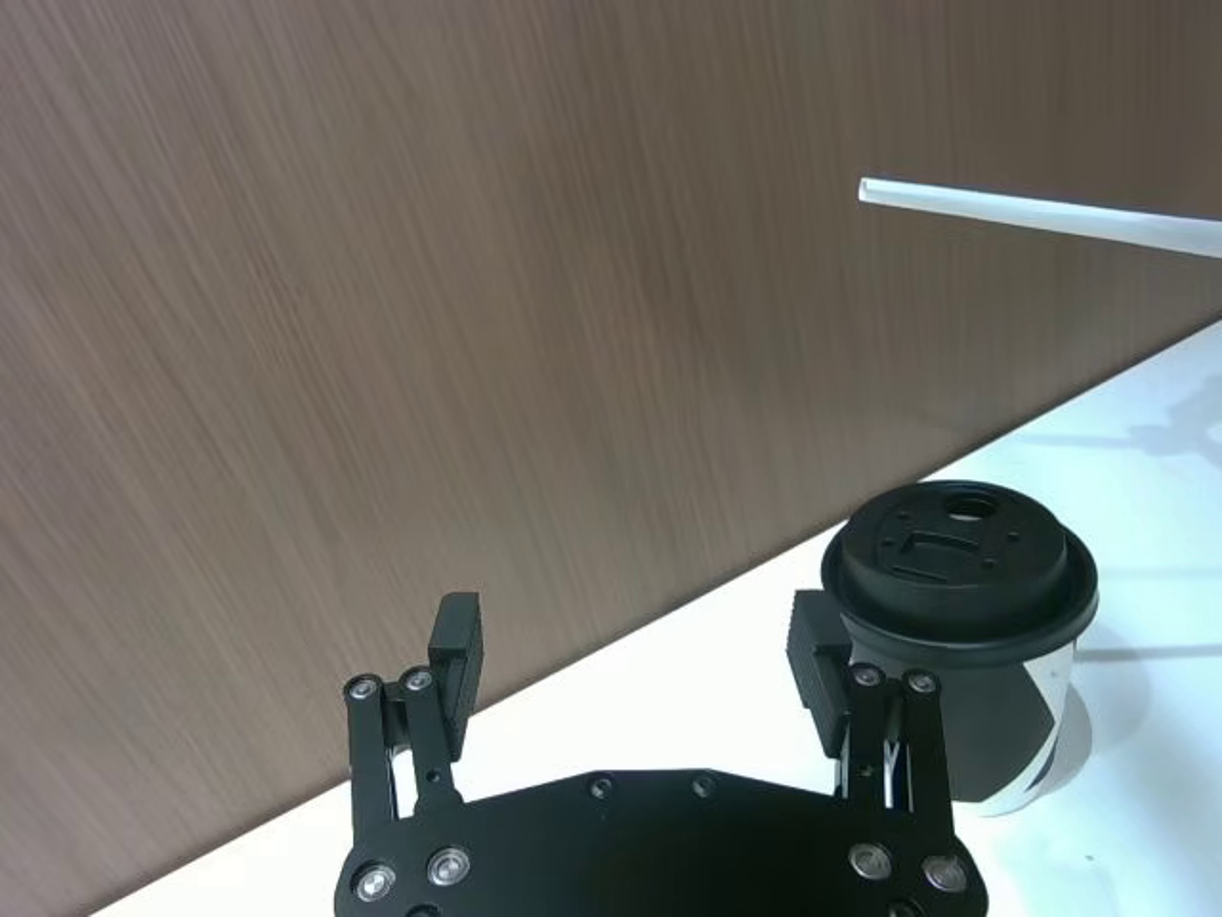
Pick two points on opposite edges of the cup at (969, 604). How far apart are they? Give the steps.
Real size ≈ 9.8 cm
Edges: (888, 494), (1059, 726)
Apparent size = √((1059 - 888)² + (726 - 494)²) = 288 px
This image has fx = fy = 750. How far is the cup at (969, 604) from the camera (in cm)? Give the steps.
Distance = focal length × real size / apparent size = 750 × 9.8 / 288 = 25.5 cm
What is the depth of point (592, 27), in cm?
32.8
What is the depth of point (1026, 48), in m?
0.432
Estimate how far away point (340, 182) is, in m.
0.305
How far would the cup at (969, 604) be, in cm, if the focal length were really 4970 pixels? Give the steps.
Distance = focal length × real size / apparent size = 4970 × 9.8 / 288 = 169.1 cm
